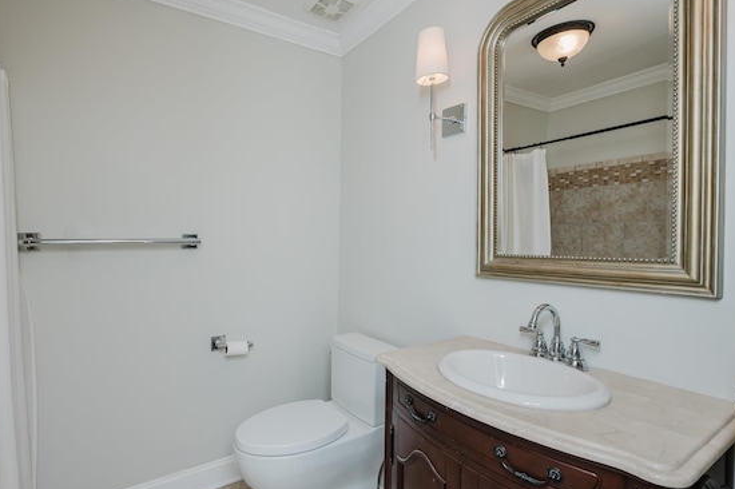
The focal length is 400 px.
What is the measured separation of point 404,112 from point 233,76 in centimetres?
92

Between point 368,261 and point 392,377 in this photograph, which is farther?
point 368,261

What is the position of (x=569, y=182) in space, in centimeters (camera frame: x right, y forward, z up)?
(67, 131, 20)

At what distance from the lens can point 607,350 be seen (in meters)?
1.17

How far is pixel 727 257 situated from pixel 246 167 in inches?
77.0

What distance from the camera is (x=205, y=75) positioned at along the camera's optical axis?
201 cm

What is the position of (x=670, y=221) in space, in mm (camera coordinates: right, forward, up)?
(799, 1051, 61)

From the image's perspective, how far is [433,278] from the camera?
176 cm

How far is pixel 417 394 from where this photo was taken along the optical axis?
45.4 inches

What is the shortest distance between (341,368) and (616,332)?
1.20 metres

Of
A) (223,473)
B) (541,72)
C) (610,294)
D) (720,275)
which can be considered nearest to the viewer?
(720,275)

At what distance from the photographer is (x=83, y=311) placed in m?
1.74

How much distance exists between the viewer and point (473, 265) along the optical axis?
62.0 inches

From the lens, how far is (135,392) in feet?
6.05

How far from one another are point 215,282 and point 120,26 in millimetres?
1245

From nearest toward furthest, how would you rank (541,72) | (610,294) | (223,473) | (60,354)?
(610,294) → (541,72) → (60,354) → (223,473)

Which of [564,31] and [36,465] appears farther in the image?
[36,465]

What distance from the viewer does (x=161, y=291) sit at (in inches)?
75.0

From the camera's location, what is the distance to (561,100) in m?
1.35

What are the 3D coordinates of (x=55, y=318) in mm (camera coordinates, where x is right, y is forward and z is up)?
(-1322, 1684, -316)

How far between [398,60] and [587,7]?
914 millimetres

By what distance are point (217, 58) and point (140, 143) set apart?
0.59 metres
